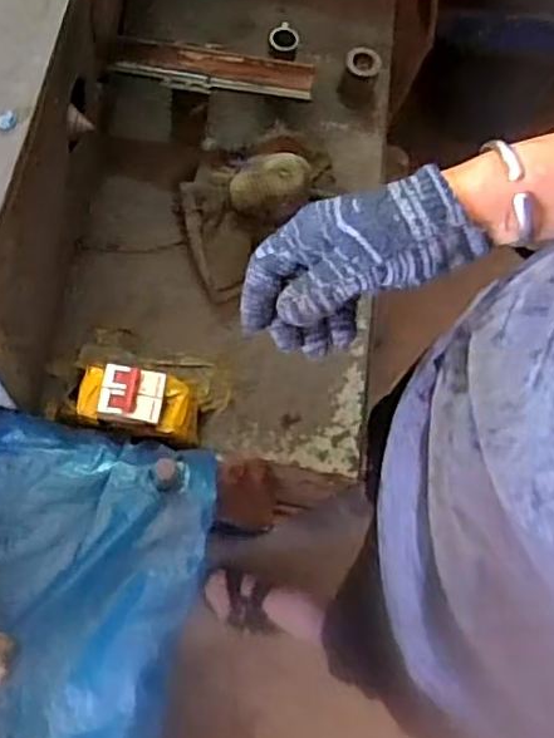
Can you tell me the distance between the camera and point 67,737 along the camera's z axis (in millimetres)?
463

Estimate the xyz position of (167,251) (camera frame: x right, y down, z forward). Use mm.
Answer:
(-100, -108, 618)

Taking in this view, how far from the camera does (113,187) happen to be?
2.066ft

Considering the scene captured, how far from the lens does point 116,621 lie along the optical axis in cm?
47.2

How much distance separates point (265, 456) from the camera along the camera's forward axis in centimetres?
58.2

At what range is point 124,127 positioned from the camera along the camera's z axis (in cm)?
62.4

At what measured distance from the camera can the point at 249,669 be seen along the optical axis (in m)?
1.244

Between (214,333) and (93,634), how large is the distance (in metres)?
0.246

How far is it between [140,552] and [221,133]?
38.4 cm

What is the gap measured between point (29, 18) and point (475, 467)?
1.184ft

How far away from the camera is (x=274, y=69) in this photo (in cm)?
60.1

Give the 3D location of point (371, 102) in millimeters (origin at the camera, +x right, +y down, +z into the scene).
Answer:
(87, -263, 682)

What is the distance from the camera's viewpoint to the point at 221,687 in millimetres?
1222

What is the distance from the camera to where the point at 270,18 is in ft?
2.256

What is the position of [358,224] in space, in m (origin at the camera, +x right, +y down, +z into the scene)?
(0.043, -0.086, 0.408)

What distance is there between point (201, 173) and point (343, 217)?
9.26 inches
